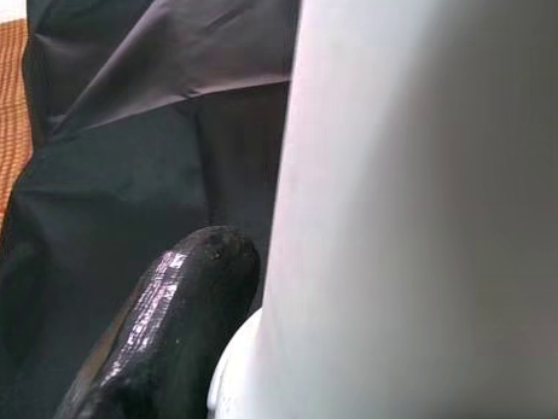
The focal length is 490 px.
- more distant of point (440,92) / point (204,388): point (204,388)
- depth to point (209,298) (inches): 3.0
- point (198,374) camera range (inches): 2.9
